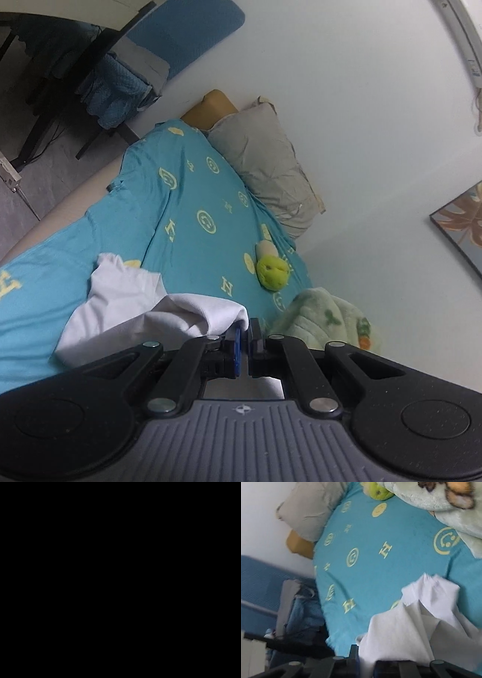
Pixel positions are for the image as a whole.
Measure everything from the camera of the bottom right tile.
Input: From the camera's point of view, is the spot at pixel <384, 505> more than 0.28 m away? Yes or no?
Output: Yes.
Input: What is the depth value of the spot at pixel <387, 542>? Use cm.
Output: 57.4 cm.
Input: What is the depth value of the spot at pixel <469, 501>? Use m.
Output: 0.211 m.
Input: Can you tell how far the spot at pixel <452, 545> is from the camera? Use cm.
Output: 37.5 cm.
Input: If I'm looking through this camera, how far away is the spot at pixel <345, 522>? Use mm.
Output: 929 mm.
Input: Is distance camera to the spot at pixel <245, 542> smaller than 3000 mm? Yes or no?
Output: Yes.
